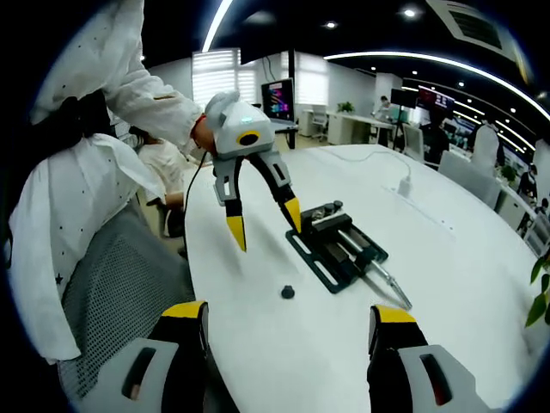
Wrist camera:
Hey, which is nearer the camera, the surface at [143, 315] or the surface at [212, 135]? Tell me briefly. The surface at [143, 315] is closer to the camera.
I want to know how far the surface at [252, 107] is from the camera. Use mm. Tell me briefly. I'd estimate 192 mm.
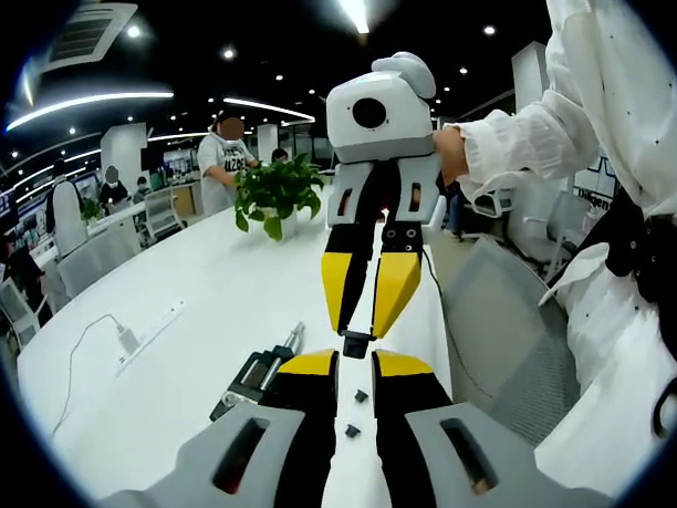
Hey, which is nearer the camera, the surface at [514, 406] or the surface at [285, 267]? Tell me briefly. The surface at [514, 406] is closer to the camera.
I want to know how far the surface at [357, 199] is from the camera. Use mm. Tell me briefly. I'd estimate 161 mm.
